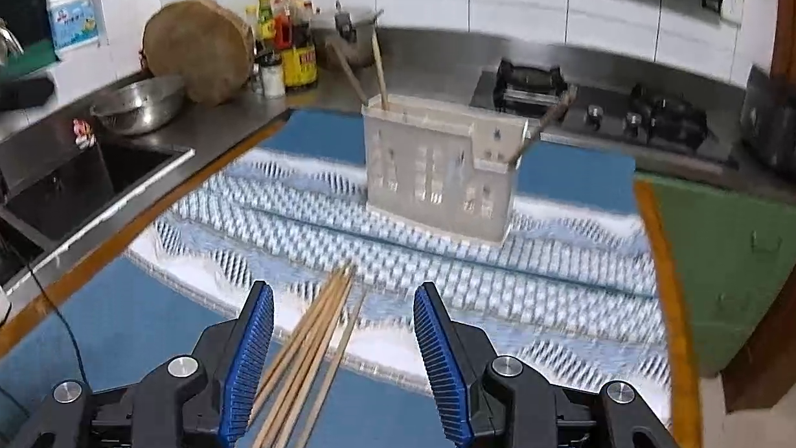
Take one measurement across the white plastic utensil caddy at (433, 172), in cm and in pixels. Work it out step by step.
Physical size ≈ 15.5 cm
Edge pixels: (423, 225), (448, 103)
Size in the image = √((448 − 423)² + (225 − 103)²) = 125 px
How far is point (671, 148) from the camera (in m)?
0.699
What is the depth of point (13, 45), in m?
0.561
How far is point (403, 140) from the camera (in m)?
0.458
